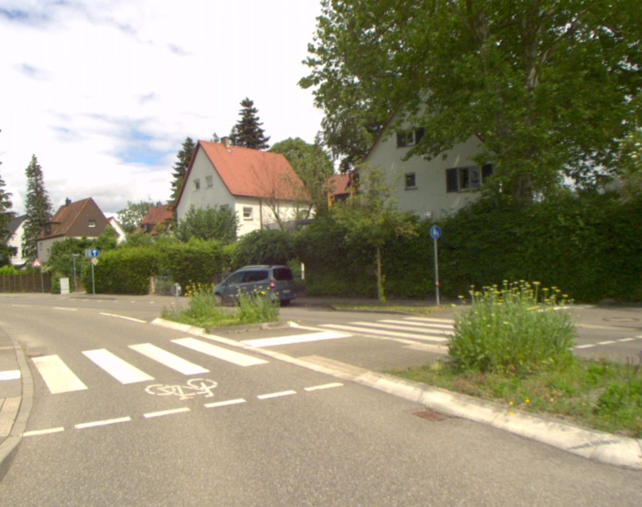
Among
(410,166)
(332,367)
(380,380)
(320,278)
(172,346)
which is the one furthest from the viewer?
(410,166)

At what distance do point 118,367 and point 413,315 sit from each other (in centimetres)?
975

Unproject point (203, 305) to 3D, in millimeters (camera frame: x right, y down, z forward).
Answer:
(-3606, 1576, 14922)

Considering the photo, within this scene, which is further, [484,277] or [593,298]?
[484,277]

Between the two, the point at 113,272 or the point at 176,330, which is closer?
the point at 176,330

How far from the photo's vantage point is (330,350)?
10311 millimetres

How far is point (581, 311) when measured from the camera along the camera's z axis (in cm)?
1622

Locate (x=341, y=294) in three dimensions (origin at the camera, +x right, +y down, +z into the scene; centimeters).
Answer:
(81, 185, 2287)

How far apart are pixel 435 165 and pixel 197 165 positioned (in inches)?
804

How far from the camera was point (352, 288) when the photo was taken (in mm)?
22417

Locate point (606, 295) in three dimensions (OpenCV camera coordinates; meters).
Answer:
(8.73, 1.33, 16.58)

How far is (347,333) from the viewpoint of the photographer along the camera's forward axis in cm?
1301

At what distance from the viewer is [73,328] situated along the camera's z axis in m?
15.9

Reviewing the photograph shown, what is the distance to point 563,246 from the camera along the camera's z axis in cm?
1705

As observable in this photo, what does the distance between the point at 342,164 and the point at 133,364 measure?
37670mm

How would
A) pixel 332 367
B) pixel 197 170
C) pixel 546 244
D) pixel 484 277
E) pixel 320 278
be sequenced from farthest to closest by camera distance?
pixel 197 170
pixel 320 278
pixel 484 277
pixel 546 244
pixel 332 367

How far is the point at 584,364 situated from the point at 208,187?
34978 mm

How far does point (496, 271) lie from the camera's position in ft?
60.1

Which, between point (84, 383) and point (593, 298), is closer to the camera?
point (84, 383)

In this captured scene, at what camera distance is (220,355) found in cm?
1012

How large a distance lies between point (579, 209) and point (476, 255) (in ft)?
11.5

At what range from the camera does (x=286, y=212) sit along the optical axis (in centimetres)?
4208

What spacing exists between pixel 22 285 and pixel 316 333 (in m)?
47.2
